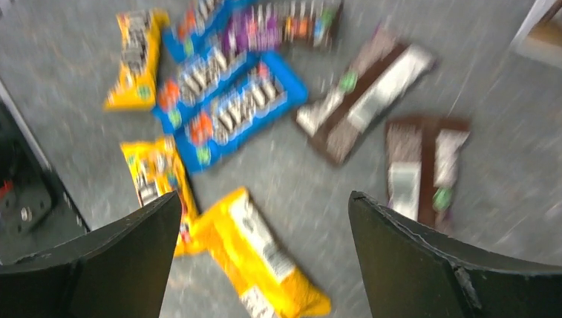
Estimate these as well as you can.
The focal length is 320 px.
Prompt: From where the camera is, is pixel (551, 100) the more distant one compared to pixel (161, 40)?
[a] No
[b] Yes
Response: a

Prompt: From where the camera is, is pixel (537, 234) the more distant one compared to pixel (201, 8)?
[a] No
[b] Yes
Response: a

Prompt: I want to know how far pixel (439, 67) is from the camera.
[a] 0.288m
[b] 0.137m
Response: a

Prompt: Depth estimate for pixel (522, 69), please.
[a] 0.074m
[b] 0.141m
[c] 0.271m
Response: c

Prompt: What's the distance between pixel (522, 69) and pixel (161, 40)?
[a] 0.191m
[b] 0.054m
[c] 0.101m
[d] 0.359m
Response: d

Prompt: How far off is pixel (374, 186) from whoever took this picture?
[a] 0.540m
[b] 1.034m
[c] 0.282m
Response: c

